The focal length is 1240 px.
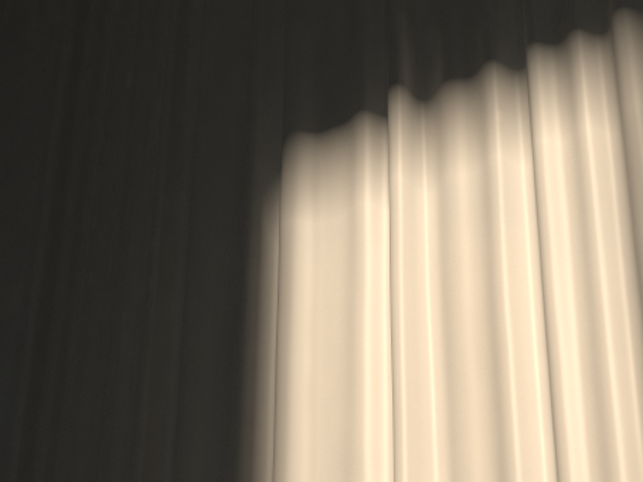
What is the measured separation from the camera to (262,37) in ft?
20.1

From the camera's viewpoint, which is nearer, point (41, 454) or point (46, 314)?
point (41, 454)

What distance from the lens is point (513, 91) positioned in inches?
202

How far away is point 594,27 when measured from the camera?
16.4ft

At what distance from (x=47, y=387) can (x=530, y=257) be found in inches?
99.1

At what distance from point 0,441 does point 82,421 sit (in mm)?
559

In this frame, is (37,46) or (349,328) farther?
(37,46)

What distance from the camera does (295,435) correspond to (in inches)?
196

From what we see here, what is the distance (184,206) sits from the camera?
19.9 ft

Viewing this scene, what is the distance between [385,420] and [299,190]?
1.21 m

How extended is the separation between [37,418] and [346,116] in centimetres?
208

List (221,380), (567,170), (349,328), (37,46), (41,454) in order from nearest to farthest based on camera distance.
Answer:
(567,170) < (349,328) < (221,380) < (41,454) < (37,46)

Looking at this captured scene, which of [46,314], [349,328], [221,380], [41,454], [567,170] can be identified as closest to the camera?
[567,170]

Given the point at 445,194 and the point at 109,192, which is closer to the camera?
the point at 445,194

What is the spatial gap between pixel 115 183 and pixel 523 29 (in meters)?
2.30

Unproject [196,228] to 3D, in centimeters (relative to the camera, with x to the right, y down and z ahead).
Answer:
(-58, -5, 582)

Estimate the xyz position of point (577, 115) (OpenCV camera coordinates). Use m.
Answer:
(0.99, -0.48, 4.82)

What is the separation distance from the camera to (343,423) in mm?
4895

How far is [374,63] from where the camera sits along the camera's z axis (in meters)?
5.63

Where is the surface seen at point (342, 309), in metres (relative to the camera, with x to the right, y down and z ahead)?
(0.09, 0.29, 5.15)

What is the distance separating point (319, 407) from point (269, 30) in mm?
2052

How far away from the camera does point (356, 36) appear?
5729 mm

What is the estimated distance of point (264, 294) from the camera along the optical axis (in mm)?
5473
